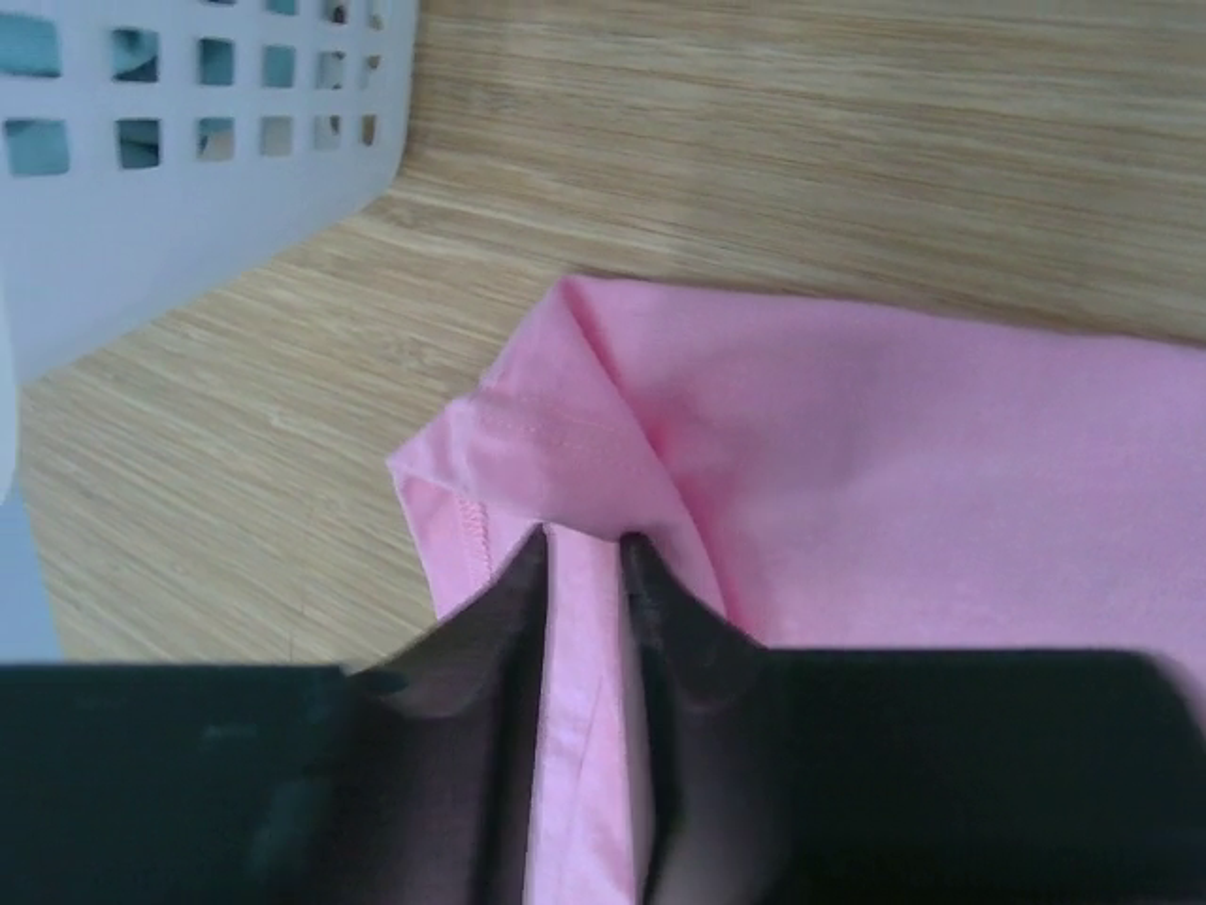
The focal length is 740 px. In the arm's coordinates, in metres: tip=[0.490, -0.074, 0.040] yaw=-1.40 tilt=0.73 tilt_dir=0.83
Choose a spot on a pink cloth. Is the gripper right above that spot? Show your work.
Pink cloth: pixel (860, 476)
Where the gripper would land: (633, 512)
Error right in the image ≈ 0.048 m
Error up in the image ≈ 0.017 m
Image right, in the arm's axes = (cos(yaw), sin(yaw)) = (cos(-1.40), sin(-1.40)) = (0.170, -0.985)
Image up, in the arm's axes = (-sin(yaw), cos(yaw)) = (0.985, 0.170)
Move = error right × image right + error up × image up = 0.048 × (0.170, -0.985) + 0.017 × (0.985, 0.170) = (0.025, -0.044) m
New position = tip + move = (0.490, -0.074) + (0.025, -0.044) = (0.515, -0.118) m
Distance to move = √(0.025² + (-0.044)²) = 0.051 m
Lined up (within 0.02 m)? 0.051 ≥ 0.02, so no
